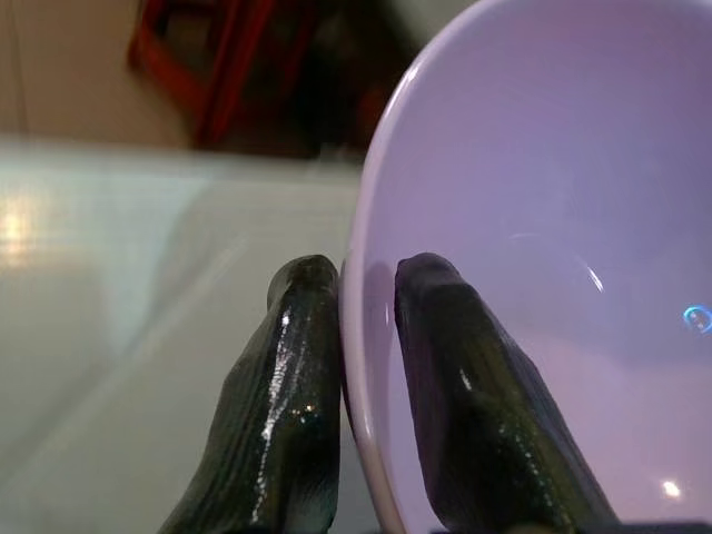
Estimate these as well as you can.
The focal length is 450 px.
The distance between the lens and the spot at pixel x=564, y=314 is 5.7 in.
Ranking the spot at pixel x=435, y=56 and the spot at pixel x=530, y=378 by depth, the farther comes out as the spot at pixel x=435, y=56.
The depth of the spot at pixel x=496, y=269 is 5.4 in.
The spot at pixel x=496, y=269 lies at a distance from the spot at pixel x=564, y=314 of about 1.2 in.
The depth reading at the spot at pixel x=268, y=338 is 2.6 in.
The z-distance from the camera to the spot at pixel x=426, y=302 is 2.9 in.
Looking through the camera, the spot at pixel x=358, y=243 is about 3.3 in away.
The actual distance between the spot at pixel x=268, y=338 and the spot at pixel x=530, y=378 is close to 1.5 in.
